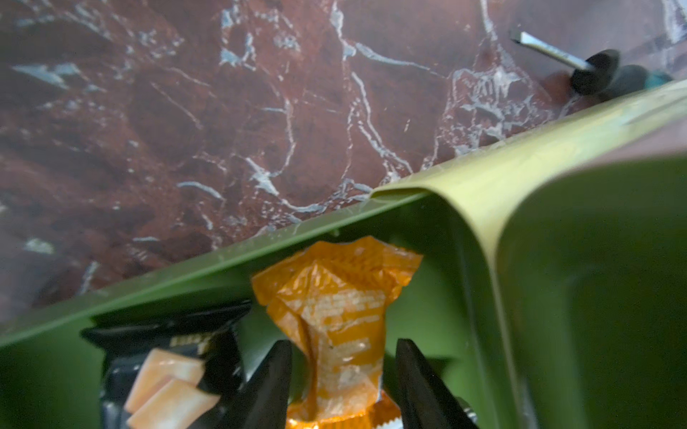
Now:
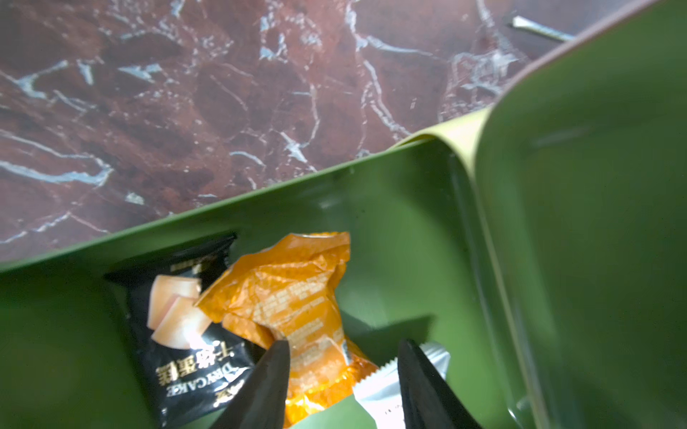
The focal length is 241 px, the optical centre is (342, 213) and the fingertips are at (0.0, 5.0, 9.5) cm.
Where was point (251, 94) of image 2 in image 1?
[208, 109]
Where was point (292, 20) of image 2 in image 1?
[264, 16]
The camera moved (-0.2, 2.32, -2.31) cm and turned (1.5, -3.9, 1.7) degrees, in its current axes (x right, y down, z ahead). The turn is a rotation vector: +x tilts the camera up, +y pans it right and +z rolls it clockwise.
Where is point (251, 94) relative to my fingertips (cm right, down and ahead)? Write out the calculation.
In image 1: (208, 109)
Lens distortion: small
Without the rotation = (208, 109) rotated by (-1.5, 3.9, -1.7) degrees = (227, 123)
Shift in y = 123 - 94 = 29 px
Pixels from centre = 123 - 213 = -90 px
Depth = (focal length * move down - pixels from centre * move ahead) / shift = (241 * 2.32 - (-90) * (-2.31)) / 29 = (559.12 - 207.9) / 29 = 351.22 / 29 = 12.1 cm
Right of the camera: about -4.6 cm
Down from the camera: about -5.6 cm
Offset = (right, down, depth) - fingertips = (-4.6, -5.6, 12.1) - (0.0, 5.0, 9.5) = (-4.6, -10.6, 2.6) cm
Is that point where the fingertips would close? no
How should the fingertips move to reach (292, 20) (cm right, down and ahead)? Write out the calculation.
In image 1: (264, 16)
Lens distortion: small
Without the rotation = (264, 16) rotated by (-1.5, 3.9, -1.7) degrees = (278, 32)
Shift in x = 278 - 292 = -14 px
Pixels from centre = 278 - 342 = -64 px
Depth = (focal length * move right - pixels from centre * move ahead) / shift = (241 * (-0.2) - (-64) * (-2.31)) / (-14) = (-48.2 - 147.84) / (-14) = -196.04 / (-14) = 14.0 cm
Right of the camera: about -2.9 cm
Down from the camera: about -10.6 cm
Offset = (right, down, depth) - fingertips = (-2.9, -10.6, 14.0) - (0.0, 5.0, 9.5) = (-2.9, -15.6, 4.5) cm
Is that point where the fingertips would close? no
